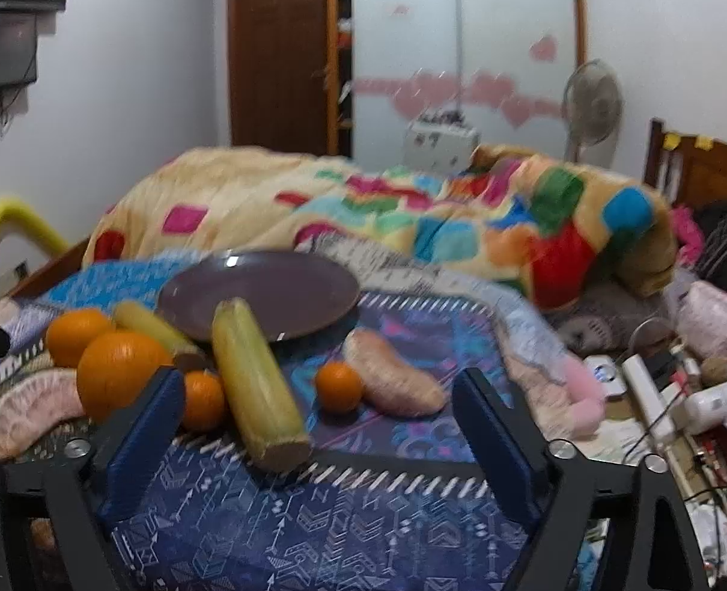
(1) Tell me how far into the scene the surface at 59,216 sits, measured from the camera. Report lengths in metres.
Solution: 1.126
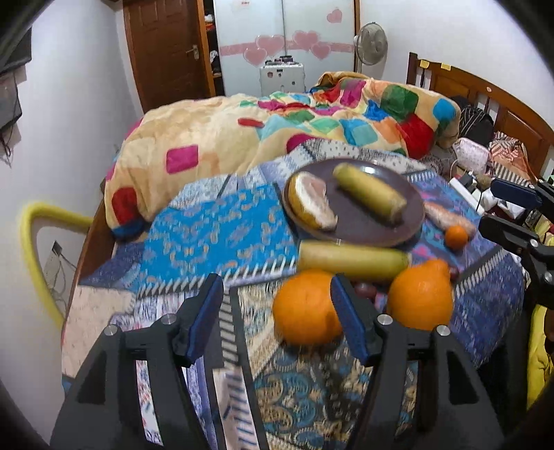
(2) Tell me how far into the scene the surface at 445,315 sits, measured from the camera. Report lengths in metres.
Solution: 0.107
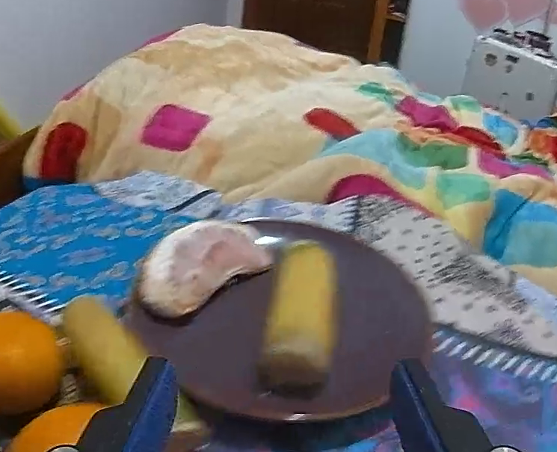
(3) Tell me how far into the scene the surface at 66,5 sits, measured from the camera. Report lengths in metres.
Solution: 1.409
